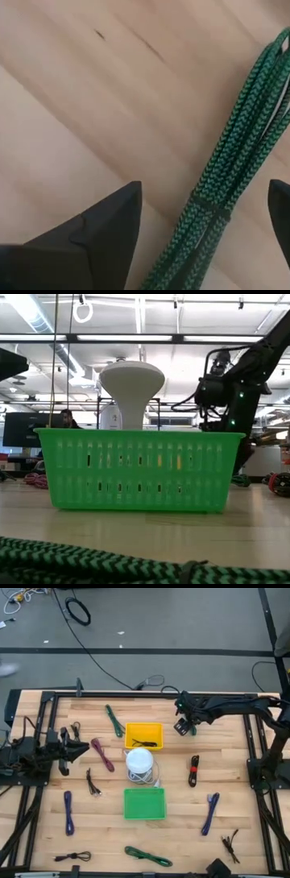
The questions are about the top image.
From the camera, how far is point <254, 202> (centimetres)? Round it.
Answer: roughly 12 cm
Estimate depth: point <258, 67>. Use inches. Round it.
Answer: roughly 4 in
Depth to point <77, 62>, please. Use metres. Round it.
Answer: roughly 0.12 m
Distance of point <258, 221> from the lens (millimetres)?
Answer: roughly 121 mm
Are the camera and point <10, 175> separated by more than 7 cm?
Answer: yes
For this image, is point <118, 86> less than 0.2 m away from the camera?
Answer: yes
